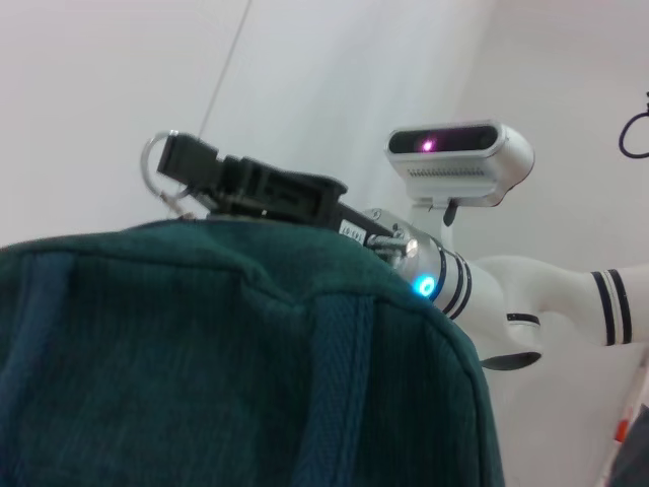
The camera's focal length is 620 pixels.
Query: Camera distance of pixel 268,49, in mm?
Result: 790
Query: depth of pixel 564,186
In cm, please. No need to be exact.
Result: 168
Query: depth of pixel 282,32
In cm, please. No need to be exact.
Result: 81
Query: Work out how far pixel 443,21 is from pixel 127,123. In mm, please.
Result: 967
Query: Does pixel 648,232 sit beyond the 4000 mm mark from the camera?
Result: No
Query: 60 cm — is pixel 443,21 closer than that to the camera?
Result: No
